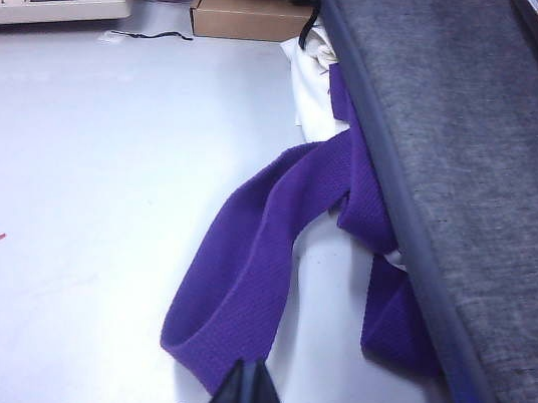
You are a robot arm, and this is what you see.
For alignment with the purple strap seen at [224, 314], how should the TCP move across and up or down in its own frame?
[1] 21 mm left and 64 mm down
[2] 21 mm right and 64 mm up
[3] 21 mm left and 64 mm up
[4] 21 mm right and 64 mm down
[1]
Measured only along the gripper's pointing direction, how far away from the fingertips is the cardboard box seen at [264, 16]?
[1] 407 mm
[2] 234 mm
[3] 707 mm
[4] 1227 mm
[1]
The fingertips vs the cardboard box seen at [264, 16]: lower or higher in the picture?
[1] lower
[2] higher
[1]
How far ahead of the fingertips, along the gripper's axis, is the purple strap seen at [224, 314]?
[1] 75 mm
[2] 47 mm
[1]
